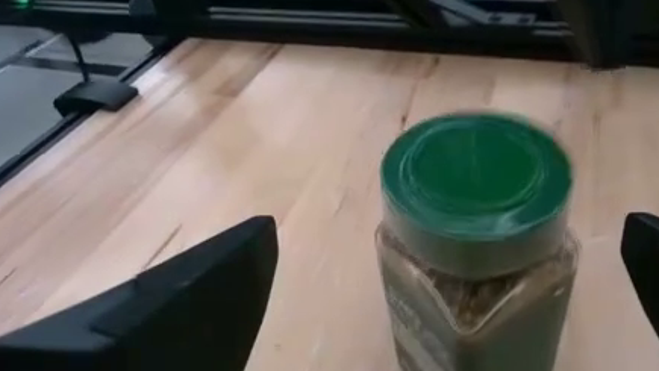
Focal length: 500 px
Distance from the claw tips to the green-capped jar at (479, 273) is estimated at 0.9 cm.
